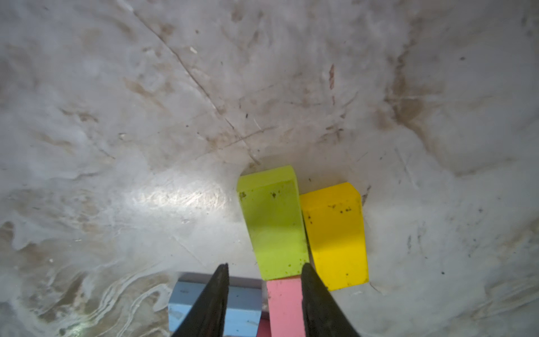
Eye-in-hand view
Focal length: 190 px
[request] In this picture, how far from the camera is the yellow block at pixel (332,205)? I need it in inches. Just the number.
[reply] 3.8
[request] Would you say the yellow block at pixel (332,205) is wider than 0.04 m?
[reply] no
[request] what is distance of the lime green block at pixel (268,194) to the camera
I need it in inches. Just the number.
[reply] 3.6
